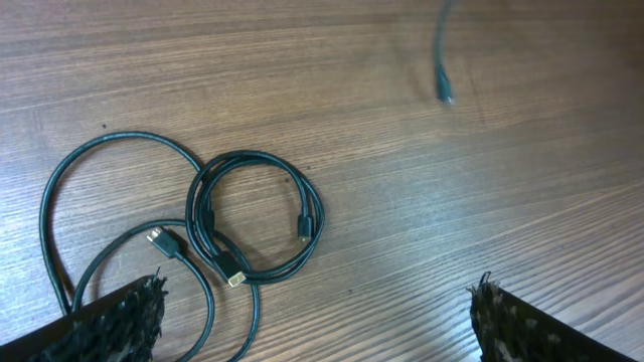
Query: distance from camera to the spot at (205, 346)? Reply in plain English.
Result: From where the picture was taken, the spot at (205, 346) is about 26.7 cm away.
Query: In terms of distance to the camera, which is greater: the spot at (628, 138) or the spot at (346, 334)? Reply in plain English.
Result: Out of the spot at (628, 138) and the spot at (346, 334), the one further from the camera is the spot at (628, 138).
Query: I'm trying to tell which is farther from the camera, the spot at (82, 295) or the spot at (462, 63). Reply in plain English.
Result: Between the spot at (82, 295) and the spot at (462, 63), the one lying at greater depth is the spot at (462, 63).
